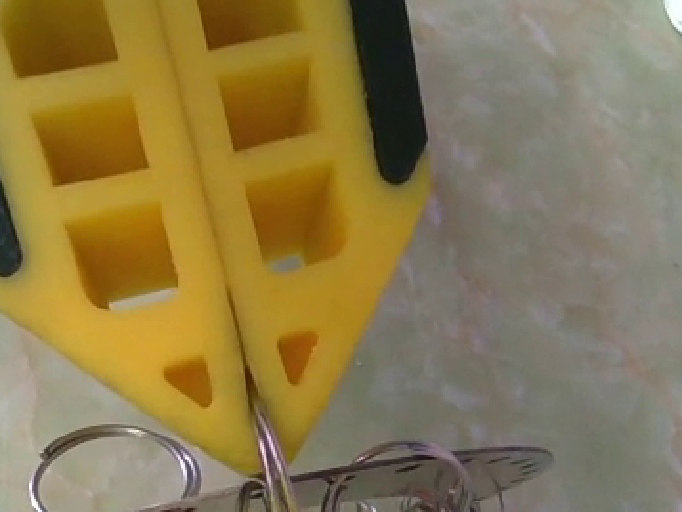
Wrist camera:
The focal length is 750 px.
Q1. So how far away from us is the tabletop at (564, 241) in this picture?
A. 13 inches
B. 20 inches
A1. A

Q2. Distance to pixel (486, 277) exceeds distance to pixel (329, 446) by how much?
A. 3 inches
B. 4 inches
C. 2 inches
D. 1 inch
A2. C

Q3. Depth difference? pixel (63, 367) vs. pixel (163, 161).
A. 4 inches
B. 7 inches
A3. B

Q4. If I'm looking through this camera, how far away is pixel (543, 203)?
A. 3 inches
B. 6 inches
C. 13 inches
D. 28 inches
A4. C

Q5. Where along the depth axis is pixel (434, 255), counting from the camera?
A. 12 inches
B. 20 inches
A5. A

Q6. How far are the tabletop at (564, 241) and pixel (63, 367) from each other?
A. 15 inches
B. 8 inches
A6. B

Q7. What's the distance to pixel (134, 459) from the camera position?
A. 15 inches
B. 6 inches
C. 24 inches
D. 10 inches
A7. D

